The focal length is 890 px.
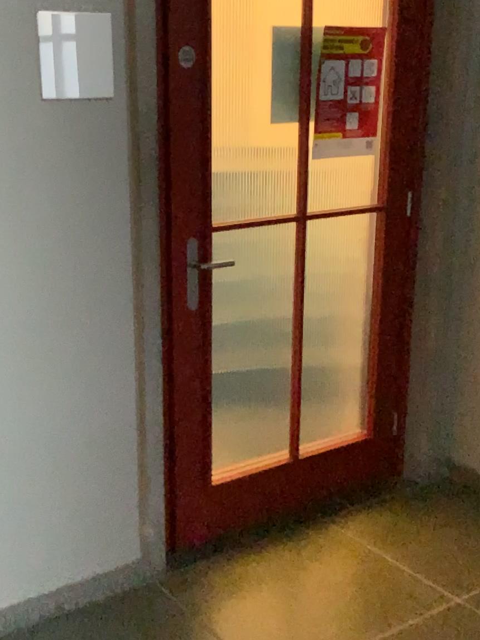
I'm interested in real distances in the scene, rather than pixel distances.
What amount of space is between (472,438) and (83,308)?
5.79ft

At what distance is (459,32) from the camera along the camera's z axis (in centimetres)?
325

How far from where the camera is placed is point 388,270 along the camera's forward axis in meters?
3.35

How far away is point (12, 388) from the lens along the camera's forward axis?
242 cm

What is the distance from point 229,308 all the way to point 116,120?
723 millimetres

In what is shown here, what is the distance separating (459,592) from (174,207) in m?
1.48

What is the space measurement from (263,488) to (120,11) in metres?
1.66

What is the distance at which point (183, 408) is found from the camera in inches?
111

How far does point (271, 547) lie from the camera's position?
3.05 meters

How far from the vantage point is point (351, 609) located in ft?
8.82

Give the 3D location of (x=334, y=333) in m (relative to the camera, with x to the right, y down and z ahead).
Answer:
(0.34, 0.05, 3.20)

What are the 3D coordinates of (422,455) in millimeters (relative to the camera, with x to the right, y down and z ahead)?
(728, 542, 3593)

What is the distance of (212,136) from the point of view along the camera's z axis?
272cm

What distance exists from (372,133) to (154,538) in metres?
1.56

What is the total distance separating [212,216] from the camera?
109 inches

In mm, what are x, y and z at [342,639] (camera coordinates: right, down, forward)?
(293, 913, 2543)

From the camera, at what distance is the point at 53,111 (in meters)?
2.33
